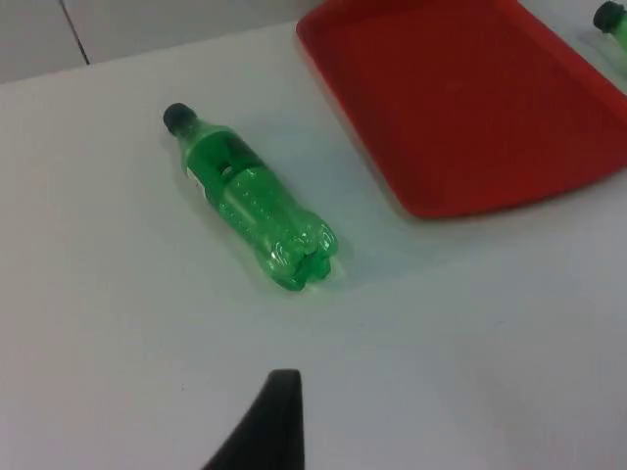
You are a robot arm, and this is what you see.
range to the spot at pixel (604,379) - 0.418 m
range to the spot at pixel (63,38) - 0.673 m
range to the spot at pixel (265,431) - 0.092 m
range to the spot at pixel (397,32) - 0.705 m
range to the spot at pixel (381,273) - 0.488 m
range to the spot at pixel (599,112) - 0.590 m
